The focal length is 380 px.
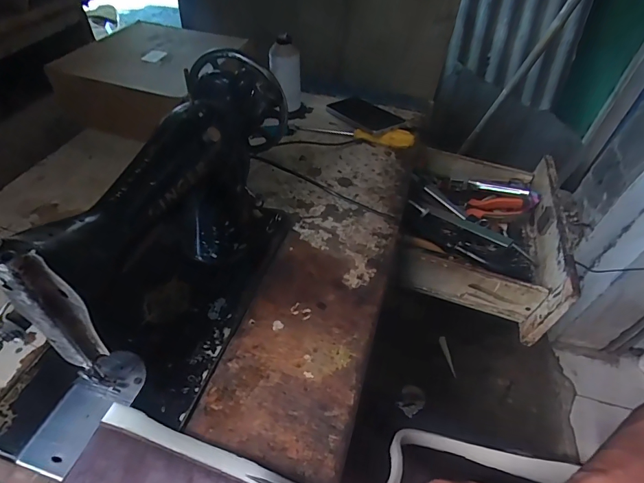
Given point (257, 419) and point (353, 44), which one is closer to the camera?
point (257, 419)

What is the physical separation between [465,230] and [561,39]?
118.6cm

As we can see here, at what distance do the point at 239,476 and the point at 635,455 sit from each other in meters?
0.321

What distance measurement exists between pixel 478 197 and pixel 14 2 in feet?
2.956

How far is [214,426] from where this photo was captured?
36.0cm

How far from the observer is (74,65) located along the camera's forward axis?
2.032 ft

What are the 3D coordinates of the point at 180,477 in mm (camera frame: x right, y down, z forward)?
(-117, 195, 316)

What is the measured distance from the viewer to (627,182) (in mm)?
990

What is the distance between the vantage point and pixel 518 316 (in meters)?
0.639

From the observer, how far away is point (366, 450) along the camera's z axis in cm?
100.3

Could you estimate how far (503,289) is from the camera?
60.6 cm

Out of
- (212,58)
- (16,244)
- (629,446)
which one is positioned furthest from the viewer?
(212,58)

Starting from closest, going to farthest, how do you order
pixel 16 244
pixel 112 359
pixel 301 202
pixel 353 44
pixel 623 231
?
pixel 16 244
pixel 112 359
pixel 301 202
pixel 353 44
pixel 623 231

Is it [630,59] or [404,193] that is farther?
[630,59]

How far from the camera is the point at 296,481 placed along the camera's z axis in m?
0.321

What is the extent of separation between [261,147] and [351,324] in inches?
10.62

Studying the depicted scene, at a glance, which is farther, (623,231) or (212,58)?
(623,231)

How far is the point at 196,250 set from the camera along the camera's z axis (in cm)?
49.6

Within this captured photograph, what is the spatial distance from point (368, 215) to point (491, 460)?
13.78 inches

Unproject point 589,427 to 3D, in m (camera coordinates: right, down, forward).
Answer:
(0.784, 0.544, 1.123)

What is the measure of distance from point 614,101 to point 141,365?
2054 mm

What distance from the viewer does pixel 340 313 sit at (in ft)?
1.476

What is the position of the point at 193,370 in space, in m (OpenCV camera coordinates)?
(-0.133, 0.133, 0.396)
